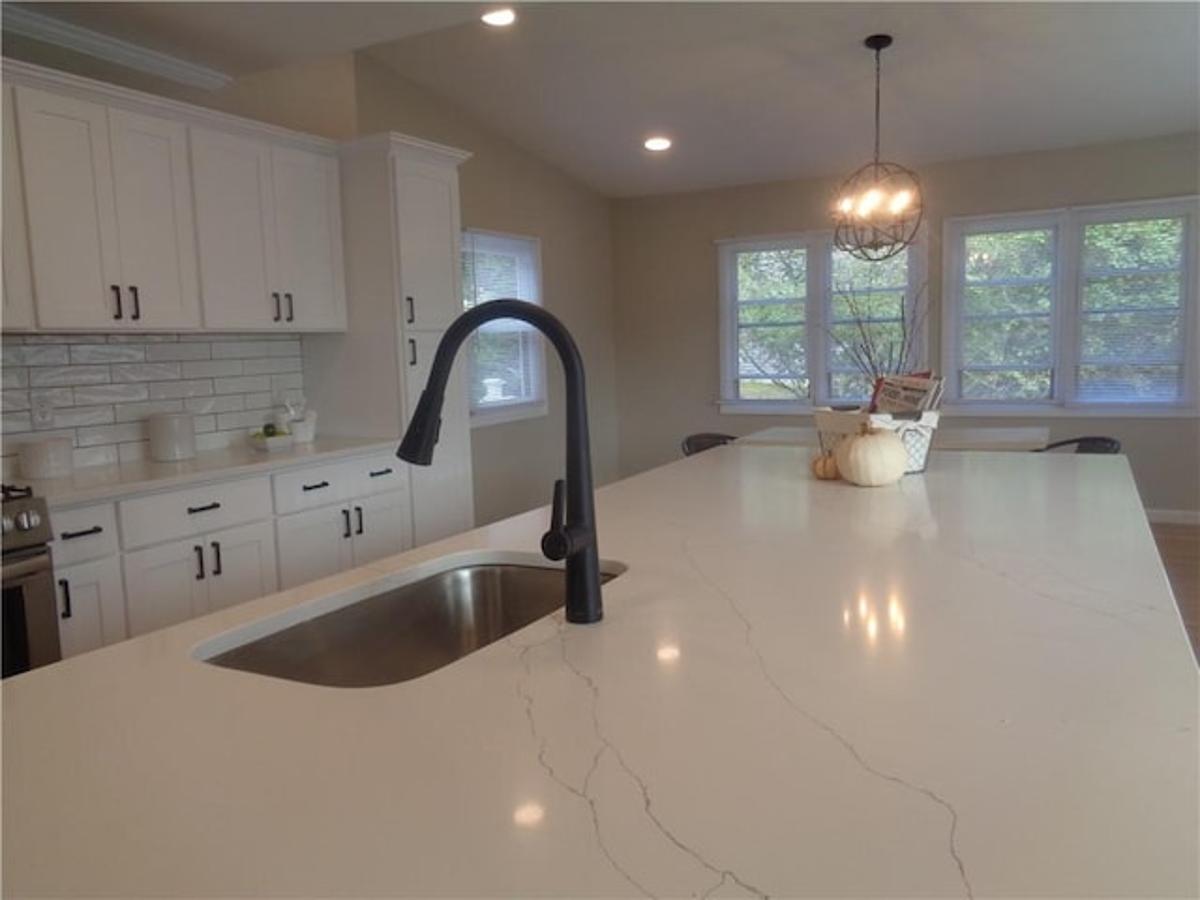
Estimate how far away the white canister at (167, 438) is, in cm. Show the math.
Edge pixels: (145, 438), (195, 438)
Actual span ≈ 19.7 cm
Span in the image = 195 - 145 = 50 px
Focal length ≈ 870 px
Distance = focal length · actual span / span in the image = 870 · 19.7 / 50 = 342.8 cm
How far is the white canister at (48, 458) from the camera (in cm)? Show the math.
Edge pixels: (18, 458), (73, 458)
Actual span ≈ 18.8 cm
Span in the image = 73 - 18 = 55 px
Distance = focal length · actual span / span in the image = 870 · 18.8 / 55 = 297.4 cm
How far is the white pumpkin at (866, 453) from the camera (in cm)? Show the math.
Edge pixels: (833, 457), (908, 457)
Actual span ≈ 18.8 cm
Span in the image = 908 - 833 = 75 px
Distance = focal length · actual span / span in the image = 870 · 18.8 / 75 = 218.1 cm
